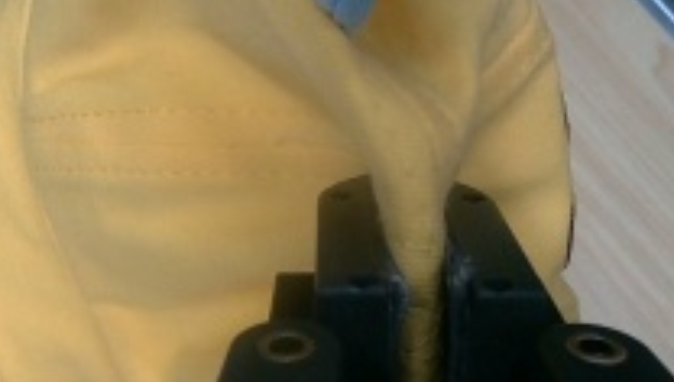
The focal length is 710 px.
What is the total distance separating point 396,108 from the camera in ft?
0.308

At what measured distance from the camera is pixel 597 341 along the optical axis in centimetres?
7.3

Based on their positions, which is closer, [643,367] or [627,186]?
[643,367]

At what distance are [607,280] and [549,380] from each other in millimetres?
290

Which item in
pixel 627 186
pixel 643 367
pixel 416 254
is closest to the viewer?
pixel 643 367

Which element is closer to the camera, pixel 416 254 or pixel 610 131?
pixel 416 254

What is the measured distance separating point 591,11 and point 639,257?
13.3 cm

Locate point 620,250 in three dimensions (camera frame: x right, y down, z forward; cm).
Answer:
(13.8, 2.9, 34.3)

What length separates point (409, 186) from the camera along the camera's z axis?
0.299ft

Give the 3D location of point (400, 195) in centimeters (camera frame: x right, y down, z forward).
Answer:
(0.8, 0.1, 9.1)

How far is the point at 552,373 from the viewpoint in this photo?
0.068 metres

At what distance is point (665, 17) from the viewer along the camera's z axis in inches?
46.56

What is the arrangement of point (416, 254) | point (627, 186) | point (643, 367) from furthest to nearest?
1. point (627, 186)
2. point (416, 254)
3. point (643, 367)

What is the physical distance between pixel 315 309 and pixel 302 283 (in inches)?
0.52

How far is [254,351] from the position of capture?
0.236 feet

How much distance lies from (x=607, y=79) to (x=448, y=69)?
0.916 feet

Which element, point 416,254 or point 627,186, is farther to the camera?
point 627,186

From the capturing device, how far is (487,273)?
3.21 inches

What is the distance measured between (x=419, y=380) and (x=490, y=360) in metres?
0.013

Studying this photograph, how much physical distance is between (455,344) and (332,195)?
3.6cm

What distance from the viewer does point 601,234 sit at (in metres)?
0.343

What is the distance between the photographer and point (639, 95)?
1.216 ft

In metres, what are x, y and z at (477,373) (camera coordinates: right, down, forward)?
(0.016, 0.021, 0.079)
